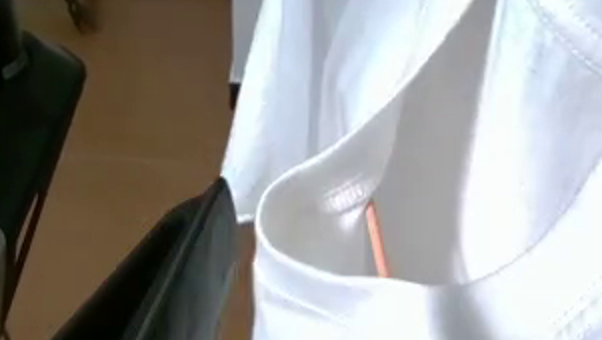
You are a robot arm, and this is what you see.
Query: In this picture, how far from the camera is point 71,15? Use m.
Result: 2.132 m
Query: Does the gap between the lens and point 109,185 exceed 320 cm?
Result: no
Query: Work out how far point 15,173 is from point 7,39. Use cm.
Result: 10.4 cm
